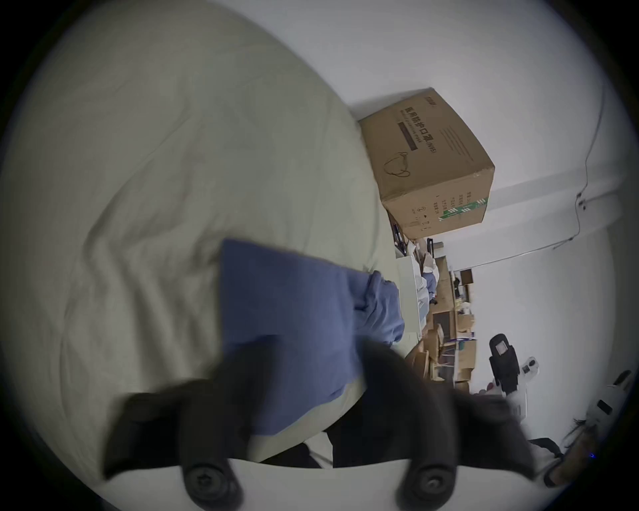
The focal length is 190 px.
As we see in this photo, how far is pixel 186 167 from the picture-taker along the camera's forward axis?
14.2 centimetres

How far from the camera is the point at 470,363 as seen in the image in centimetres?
190.3

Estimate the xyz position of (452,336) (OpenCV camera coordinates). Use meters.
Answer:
(1.570, 0.945, 1.746)

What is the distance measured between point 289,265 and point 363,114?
42.64 inches

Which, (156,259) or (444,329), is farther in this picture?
(444,329)

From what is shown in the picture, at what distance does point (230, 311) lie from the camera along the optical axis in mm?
149

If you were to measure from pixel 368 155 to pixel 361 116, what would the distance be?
1.161ft

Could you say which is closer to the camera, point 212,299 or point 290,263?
point 212,299

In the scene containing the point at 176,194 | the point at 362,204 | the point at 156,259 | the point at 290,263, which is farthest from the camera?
the point at 362,204

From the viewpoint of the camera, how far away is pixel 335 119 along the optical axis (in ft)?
1.82

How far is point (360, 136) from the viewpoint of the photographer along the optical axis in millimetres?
776

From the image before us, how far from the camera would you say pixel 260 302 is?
6.72 inches

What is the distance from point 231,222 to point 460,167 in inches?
30.20

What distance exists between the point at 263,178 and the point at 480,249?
3.29 meters

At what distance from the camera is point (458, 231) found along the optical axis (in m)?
2.31

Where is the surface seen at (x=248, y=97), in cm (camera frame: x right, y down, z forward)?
(-12.0, -26.8, 22.9)

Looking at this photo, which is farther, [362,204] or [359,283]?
[362,204]

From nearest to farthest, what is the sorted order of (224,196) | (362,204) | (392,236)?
(224,196)
(362,204)
(392,236)

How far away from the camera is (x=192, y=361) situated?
111mm

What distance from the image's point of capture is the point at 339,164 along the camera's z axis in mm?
451

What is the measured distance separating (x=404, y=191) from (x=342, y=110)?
1.488 feet

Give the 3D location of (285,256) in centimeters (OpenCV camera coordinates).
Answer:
(-3.9, 0.1, 21.1)

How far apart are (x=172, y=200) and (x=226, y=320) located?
0.12 m
